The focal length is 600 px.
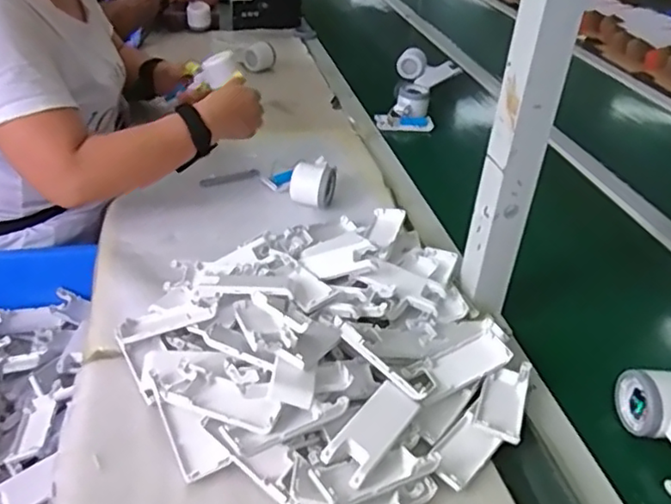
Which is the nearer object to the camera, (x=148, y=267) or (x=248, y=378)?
(x=248, y=378)

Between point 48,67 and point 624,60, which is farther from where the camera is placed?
point 624,60

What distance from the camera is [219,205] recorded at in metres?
0.846

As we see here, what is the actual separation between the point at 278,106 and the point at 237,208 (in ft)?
1.094

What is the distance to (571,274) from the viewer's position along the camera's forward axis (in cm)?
85.3

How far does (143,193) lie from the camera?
32.57 inches

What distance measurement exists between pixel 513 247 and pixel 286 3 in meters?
1.087

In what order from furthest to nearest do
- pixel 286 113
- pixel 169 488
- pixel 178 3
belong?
pixel 178 3 > pixel 286 113 > pixel 169 488

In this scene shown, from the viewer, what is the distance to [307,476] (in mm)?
500

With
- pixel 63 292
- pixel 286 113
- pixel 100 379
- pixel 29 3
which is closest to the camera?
pixel 100 379

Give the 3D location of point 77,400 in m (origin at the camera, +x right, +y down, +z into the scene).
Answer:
(-0.241, 0.136, 0.565)

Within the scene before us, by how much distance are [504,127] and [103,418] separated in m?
0.457

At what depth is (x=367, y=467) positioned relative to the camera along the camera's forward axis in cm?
50.1

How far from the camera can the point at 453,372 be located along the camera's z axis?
1.969ft

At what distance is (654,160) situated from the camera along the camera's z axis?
168.0cm

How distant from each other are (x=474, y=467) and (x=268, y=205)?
0.444 meters

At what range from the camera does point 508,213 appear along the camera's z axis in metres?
0.622

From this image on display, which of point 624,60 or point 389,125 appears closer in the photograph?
point 389,125

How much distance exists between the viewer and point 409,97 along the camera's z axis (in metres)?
1.110

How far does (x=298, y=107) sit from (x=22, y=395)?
26.32 inches

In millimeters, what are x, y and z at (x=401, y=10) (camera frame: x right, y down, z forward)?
(190, -697, 1675)

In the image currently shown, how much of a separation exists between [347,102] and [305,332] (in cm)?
73.5

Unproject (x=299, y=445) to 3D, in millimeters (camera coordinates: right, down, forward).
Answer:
(-31, 161, 527)
